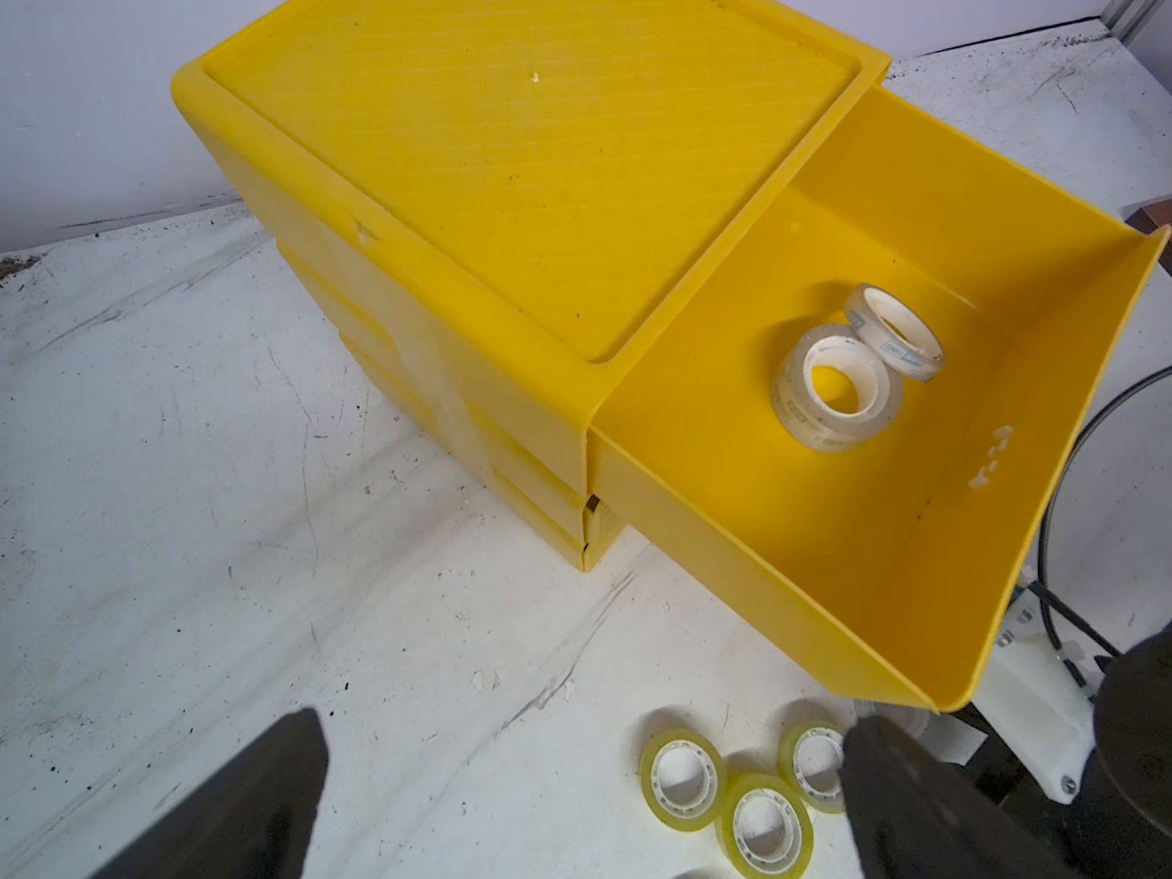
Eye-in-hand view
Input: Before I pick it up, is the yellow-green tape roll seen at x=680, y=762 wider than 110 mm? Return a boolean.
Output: false
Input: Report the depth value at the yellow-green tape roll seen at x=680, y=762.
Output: 31.2 cm
